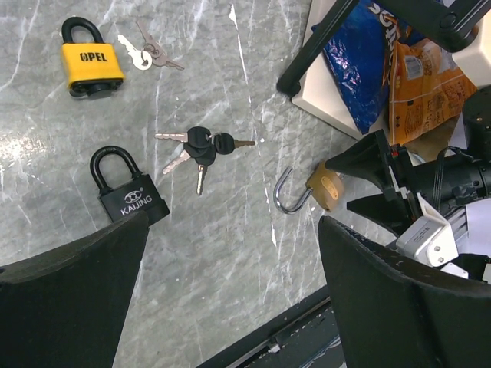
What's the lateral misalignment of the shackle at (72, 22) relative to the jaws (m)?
left by 0.153 m
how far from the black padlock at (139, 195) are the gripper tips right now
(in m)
0.176 m
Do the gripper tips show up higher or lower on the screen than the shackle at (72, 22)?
lower
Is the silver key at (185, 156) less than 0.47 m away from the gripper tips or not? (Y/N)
Y
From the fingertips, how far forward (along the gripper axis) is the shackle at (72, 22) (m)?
0.202 m
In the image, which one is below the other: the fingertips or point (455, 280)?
point (455, 280)
